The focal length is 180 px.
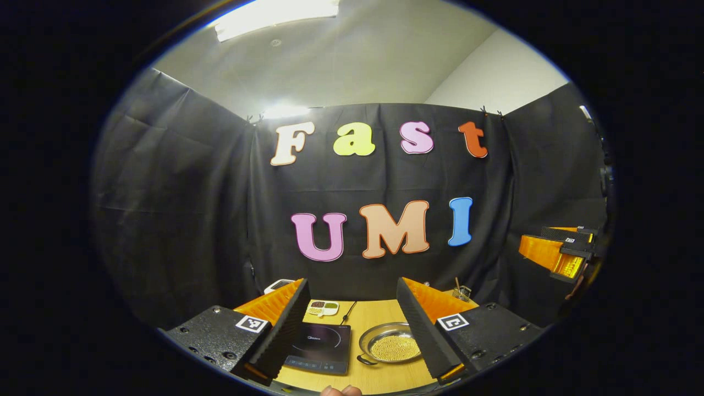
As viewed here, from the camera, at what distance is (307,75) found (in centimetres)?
142.7

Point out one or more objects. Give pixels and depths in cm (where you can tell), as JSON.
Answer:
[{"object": "black induction cooktop", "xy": [320, 346]}, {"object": "small divided dish", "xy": [323, 308], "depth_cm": 75.3}, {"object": "dark loop handle", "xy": [363, 360]}, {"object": "pot", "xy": [391, 346]}, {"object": "thin dark stick", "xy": [346, 315], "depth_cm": 66.9}]

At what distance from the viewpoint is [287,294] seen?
111mm

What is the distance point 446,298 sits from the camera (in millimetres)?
93

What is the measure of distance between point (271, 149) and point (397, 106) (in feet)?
2.684

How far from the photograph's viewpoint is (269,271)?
35.57 inches

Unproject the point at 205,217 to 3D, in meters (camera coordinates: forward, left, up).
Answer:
(0.656, 0.742, -0.095)

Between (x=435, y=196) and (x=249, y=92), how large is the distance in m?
2.378

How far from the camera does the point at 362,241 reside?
0.860 meters

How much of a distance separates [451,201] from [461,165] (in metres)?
0.234

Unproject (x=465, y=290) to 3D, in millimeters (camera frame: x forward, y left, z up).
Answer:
(719, -640, -573)

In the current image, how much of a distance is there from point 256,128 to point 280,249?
921mm

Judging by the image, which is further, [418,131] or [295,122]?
[295,122]

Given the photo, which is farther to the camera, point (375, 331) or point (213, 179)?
point (213, 179)

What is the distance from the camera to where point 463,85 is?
1.017 m

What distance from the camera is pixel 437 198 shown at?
82.3cm

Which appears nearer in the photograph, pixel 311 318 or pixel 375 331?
pixel 375 331

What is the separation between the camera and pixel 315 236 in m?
0.889
